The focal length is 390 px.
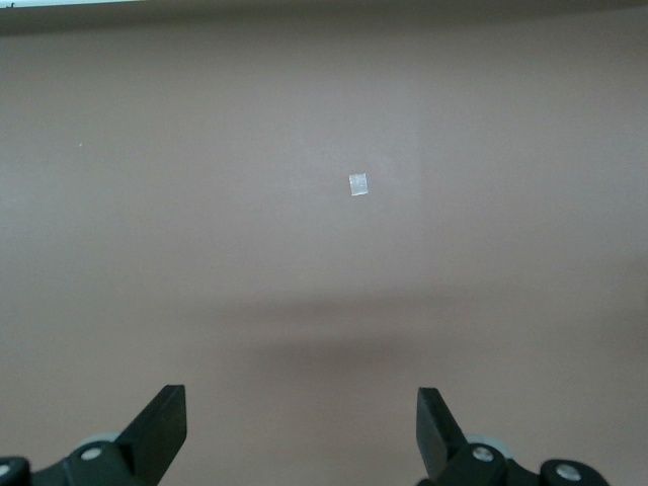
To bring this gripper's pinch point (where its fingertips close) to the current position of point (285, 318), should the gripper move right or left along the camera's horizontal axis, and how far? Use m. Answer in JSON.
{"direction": "left", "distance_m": 0.053}

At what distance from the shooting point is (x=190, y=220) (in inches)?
23.12

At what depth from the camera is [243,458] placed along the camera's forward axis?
2.002 ft

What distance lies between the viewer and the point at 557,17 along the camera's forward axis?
21.63 inches

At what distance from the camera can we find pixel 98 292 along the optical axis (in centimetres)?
60.0

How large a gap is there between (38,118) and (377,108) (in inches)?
19.92

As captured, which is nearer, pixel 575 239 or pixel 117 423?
pixel 575 239

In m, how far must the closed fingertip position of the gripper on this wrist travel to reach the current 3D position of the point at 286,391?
0.47

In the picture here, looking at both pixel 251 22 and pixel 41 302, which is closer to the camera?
pixel 251 22

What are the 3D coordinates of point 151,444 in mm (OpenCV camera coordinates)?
(-55, 62, 121)

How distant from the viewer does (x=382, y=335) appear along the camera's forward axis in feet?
1.93

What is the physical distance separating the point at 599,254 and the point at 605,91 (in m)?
0.23

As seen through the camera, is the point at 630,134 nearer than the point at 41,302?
Yes

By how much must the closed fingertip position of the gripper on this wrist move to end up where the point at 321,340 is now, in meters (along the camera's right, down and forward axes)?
(0.002, 0.079, 0.429)

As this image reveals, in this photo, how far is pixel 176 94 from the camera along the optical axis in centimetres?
57.5

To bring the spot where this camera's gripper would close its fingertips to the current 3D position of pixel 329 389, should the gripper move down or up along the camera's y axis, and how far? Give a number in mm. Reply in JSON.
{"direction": "down", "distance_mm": 154}

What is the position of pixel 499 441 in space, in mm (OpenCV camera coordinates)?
(262, 295, 591)

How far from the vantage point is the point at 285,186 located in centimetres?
57.9

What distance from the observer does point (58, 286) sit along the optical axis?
0.60m

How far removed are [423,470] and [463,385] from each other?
14.7cm

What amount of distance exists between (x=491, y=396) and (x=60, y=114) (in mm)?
775

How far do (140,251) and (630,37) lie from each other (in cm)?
77.1

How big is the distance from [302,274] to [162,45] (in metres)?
0.40

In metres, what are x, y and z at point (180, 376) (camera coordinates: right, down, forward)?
(-0.227, 0.199, 0.605)

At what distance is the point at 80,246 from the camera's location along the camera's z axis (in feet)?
1.96
